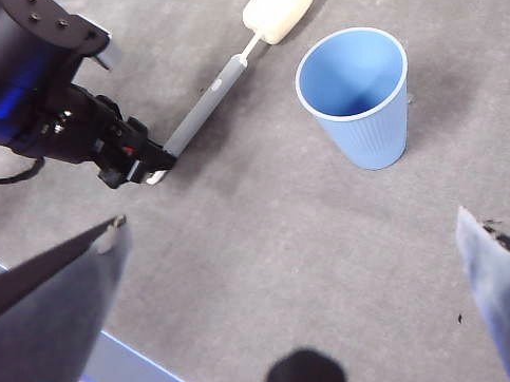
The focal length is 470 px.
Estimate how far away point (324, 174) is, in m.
0.430
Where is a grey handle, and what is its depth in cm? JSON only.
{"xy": [232, 70], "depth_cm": 49.9}
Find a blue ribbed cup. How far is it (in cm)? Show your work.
Location: (352, 75)
Edges: (351, 29), (351, 160)
Span in pixels = 160 − 29 = 131 px
Real span ≈ 10.8 cm
Depth = focal length × real span / span in pixels = 470 × 10.8 / 131 = 38.7 cm
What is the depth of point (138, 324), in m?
0.410
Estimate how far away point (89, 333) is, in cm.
10.6
